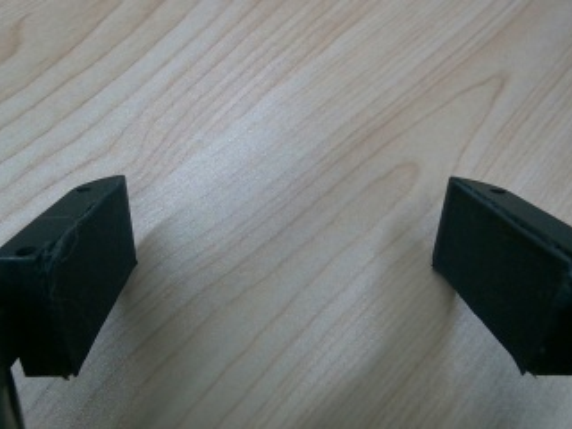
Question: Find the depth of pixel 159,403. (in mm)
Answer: Approx. 93 mm.

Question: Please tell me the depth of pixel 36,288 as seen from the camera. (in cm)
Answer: Approx. 6.0 cm.

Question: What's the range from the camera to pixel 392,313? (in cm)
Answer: Approx. 10.5 cm.

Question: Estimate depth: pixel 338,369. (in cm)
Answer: Approx. 9.9 cm.

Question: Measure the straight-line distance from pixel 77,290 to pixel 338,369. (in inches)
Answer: Approx. 2.6 in.

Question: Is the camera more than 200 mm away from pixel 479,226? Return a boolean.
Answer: False

